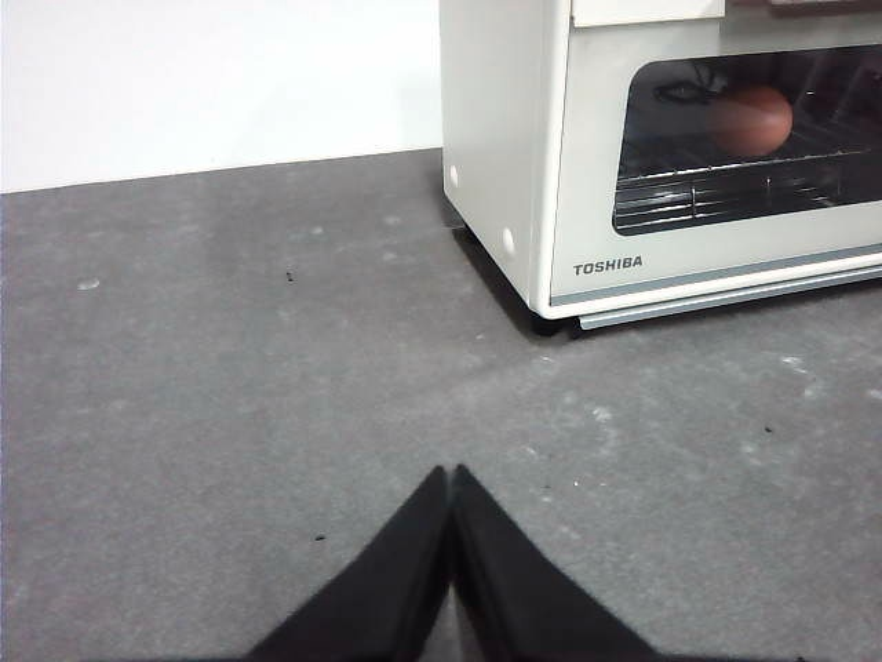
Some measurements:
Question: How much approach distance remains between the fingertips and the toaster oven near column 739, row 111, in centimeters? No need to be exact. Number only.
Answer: 24

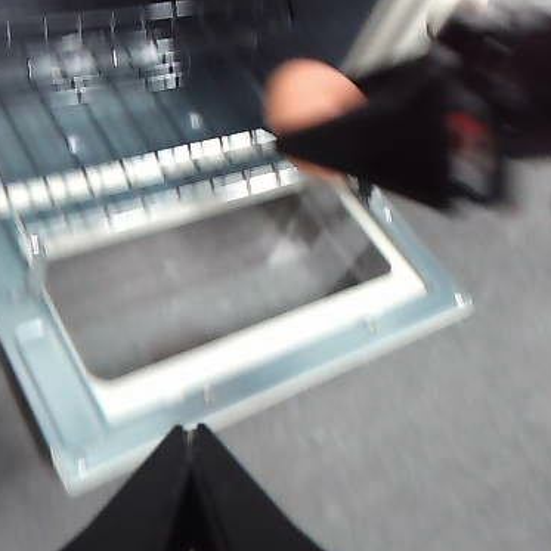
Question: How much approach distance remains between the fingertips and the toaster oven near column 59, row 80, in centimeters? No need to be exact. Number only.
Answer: 41

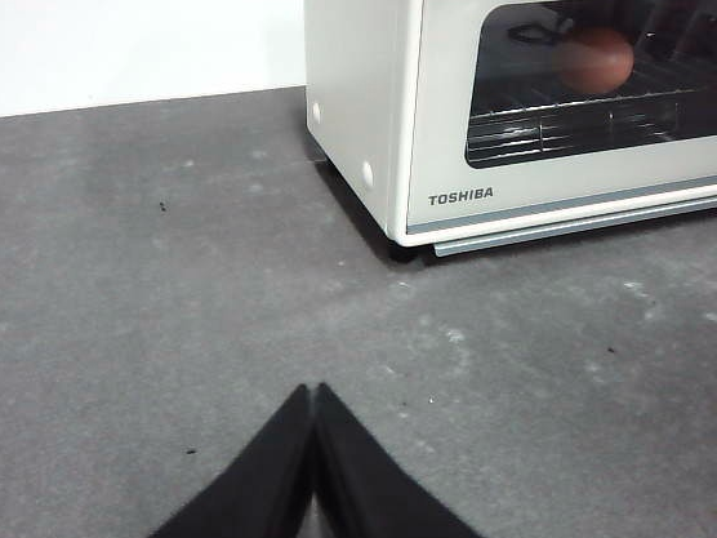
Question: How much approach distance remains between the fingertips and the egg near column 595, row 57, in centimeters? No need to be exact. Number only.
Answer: 24

